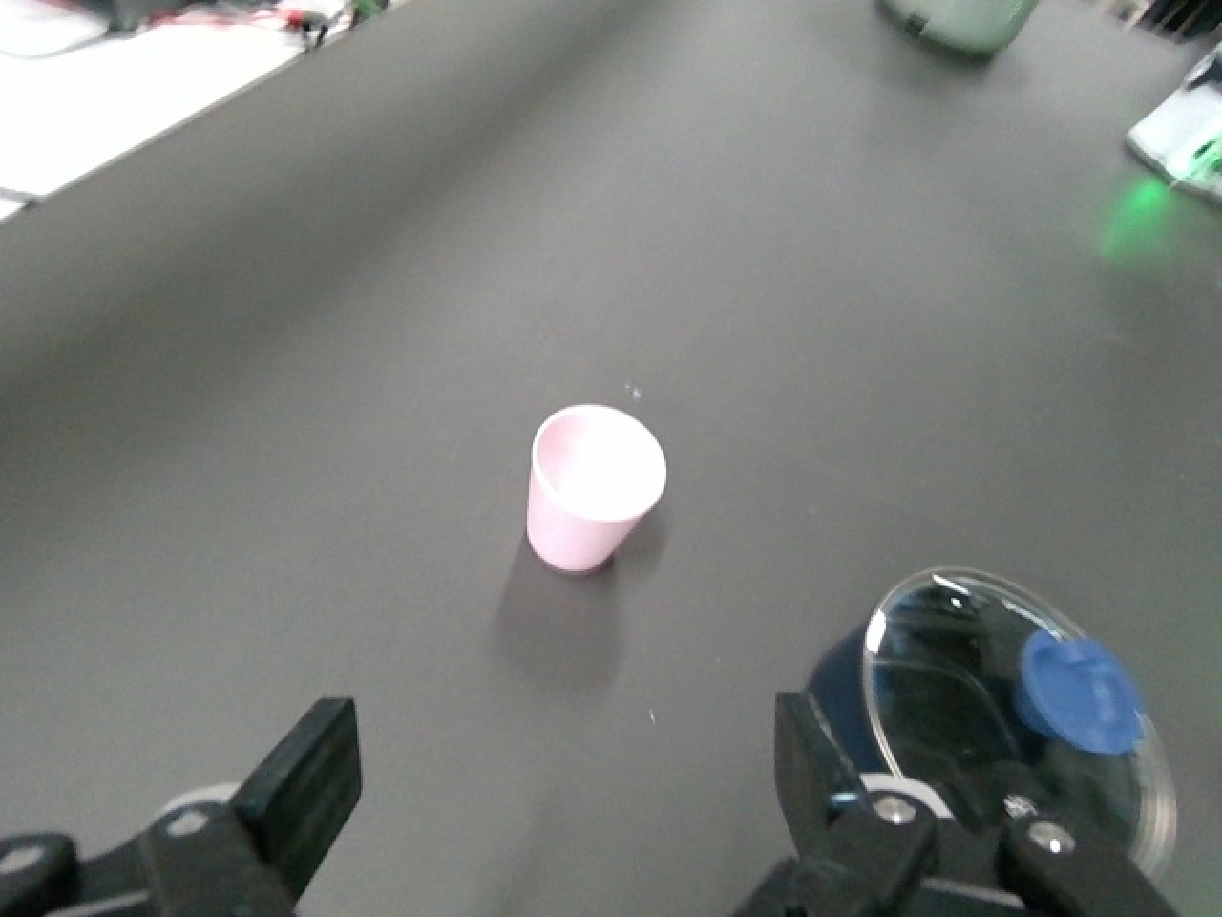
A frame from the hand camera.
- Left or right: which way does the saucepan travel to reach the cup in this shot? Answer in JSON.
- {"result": "left"}
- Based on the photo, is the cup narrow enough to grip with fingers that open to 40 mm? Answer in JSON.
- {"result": false}
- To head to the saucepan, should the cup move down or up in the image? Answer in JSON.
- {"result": "down"}
